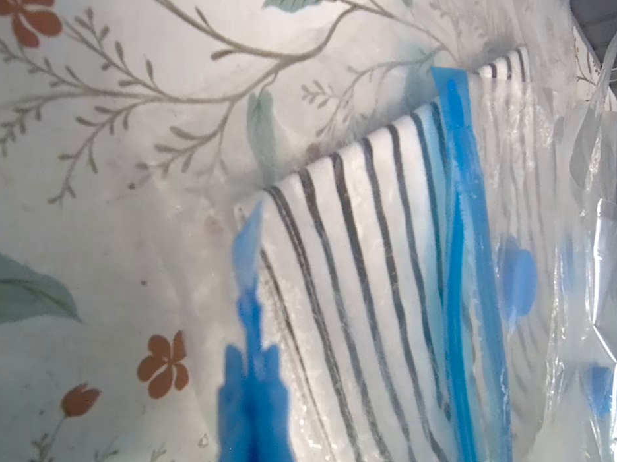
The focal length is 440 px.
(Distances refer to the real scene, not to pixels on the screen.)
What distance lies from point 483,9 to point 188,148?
0.217 m

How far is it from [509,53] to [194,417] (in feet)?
0.904

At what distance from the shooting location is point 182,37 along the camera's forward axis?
0.120 meters

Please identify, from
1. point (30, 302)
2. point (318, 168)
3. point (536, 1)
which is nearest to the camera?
point (30, 302)

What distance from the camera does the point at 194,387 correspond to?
0.117 meters

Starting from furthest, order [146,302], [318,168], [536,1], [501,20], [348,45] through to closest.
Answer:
[536,1]
[501,20]
[348,45]
[318,168]
[146,302]

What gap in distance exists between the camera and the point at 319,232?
15.0cm

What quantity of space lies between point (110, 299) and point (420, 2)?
186mm

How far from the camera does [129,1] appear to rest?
109mm

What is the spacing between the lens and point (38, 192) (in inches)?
3.54

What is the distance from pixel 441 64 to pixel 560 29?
21.7cm

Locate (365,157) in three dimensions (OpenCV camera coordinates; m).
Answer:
(0.020, -0.023, 0.168)

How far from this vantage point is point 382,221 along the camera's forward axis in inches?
6.52

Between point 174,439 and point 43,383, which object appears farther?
point 174,439

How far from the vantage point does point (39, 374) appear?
0.087 metres

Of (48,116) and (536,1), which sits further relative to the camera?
(536,1)

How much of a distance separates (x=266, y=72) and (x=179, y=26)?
3.1cm

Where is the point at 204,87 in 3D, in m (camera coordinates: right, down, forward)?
(-0.029, -0.036, 0.124)

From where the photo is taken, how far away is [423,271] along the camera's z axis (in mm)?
176

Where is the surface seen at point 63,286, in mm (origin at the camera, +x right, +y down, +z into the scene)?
(-54, 12, 92)

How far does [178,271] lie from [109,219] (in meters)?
0.022

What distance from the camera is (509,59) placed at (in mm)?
290
